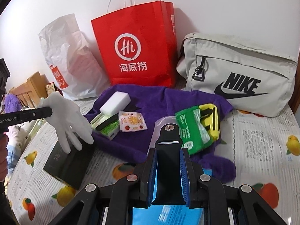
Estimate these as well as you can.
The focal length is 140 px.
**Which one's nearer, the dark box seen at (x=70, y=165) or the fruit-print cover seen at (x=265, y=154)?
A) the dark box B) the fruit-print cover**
A

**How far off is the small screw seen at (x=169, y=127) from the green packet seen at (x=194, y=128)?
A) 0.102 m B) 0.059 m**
A

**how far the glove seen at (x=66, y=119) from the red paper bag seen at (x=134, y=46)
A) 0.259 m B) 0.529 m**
A

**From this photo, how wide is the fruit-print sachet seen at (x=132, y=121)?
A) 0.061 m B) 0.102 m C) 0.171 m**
A

